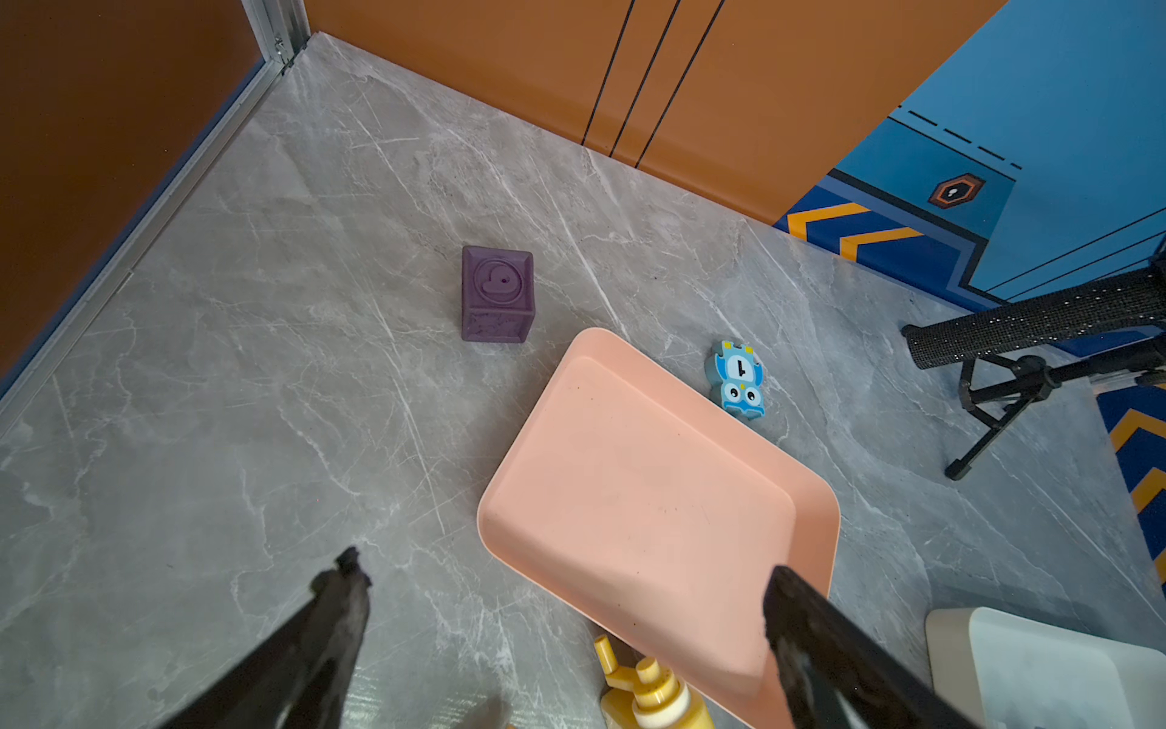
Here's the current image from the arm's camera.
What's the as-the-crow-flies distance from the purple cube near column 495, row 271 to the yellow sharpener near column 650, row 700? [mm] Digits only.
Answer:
280
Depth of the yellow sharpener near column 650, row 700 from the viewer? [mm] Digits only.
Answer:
230
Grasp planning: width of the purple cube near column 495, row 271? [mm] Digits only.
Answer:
55
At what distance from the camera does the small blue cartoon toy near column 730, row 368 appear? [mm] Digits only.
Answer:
395
